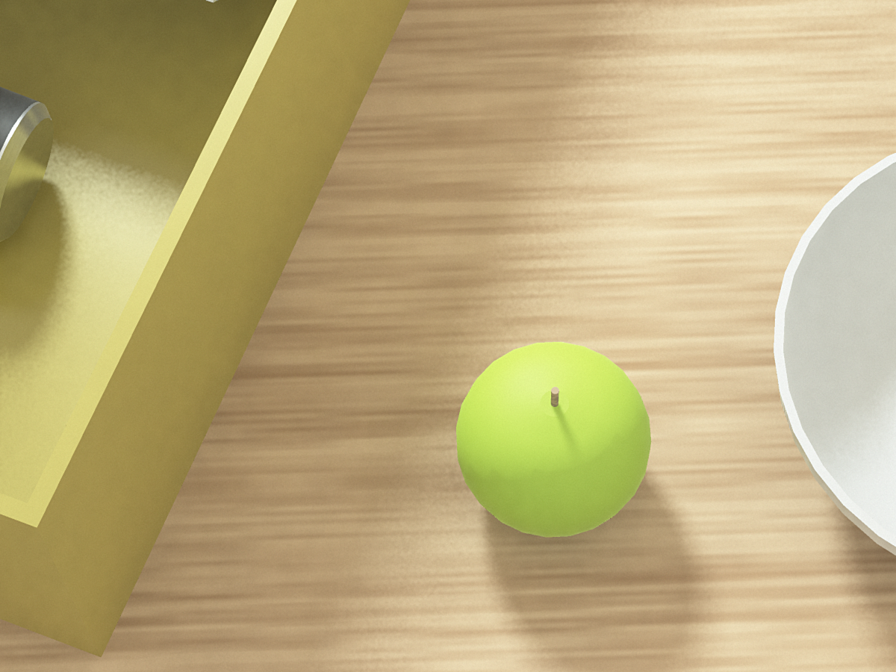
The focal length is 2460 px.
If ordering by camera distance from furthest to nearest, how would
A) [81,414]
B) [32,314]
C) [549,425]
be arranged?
[32,314] → [549,425] → [81,414]

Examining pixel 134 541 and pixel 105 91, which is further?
pixel 105 91

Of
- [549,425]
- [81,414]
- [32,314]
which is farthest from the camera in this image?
[32,314]

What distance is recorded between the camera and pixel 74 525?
73.0 cm

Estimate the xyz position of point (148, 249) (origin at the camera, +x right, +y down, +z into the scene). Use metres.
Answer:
(-0.106, -0.031, 0.866)

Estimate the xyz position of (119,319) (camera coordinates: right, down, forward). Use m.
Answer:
(-0.097, -0.005, 0.724)

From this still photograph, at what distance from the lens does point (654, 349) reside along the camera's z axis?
84.8 cm

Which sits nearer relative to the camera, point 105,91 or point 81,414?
point 81,414

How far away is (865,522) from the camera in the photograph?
0.766 metres

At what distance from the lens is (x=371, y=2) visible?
33.79 inches

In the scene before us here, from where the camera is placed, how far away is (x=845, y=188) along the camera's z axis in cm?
81.7

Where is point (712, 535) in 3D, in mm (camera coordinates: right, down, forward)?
(88, 66, 818)

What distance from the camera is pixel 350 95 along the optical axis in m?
0.873

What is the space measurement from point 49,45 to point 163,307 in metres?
0.196

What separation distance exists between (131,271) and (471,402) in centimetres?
14.5

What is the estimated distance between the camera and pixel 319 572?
2.678 feet

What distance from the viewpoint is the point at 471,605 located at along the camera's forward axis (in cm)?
81.0

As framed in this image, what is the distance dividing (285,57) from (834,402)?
21.6cm

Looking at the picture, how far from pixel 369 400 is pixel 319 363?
0.90 inches

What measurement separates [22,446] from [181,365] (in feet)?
0.276

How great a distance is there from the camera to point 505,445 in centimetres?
77.6

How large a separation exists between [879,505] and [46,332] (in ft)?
0.951
